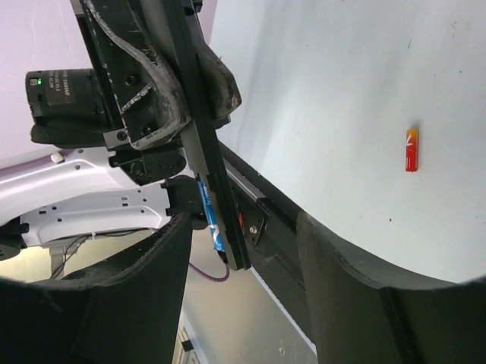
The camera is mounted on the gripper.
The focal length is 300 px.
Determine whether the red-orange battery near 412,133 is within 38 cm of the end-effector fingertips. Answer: yes
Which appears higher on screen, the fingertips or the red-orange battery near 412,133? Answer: the red-orange battery near 412,133
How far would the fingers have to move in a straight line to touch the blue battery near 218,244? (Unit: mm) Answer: 23
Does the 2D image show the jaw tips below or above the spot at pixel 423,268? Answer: above
